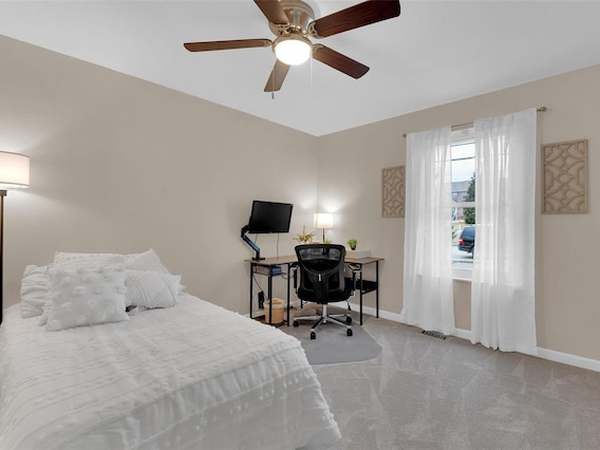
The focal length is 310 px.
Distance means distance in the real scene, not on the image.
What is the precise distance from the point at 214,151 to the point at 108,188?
1.23 m

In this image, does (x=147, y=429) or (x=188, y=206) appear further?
(x=188, y=206)

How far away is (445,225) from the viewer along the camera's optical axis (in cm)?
354

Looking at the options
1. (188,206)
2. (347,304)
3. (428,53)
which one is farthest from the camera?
(347,304)

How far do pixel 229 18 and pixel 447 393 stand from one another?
3.17m

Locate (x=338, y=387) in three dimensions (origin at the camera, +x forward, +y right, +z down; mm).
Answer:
(2440, 309, 1279)

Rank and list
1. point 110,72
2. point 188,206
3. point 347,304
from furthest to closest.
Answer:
point 347,304 → point 188,206 → point 110,72

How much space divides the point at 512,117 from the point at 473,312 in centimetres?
204

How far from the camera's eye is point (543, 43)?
7.75 feet

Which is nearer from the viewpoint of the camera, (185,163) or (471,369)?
(471,369)

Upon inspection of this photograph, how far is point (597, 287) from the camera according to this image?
8.69ft

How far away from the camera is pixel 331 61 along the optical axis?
2.14 meters

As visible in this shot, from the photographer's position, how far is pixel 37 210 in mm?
2647

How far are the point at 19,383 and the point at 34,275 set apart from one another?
1336 mm

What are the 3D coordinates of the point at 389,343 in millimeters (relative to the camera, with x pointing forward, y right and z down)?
(3271, 956, 1265)

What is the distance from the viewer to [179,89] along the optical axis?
342 cm

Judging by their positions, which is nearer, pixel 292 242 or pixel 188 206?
pixel 188 206

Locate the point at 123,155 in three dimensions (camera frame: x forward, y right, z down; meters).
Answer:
(3.10, -1.71, -0.67)

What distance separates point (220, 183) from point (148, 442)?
3.01m

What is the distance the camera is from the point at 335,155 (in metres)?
4.82

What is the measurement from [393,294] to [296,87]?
2821 mm

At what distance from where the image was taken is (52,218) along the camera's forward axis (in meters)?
2.71

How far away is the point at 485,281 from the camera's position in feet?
10.4
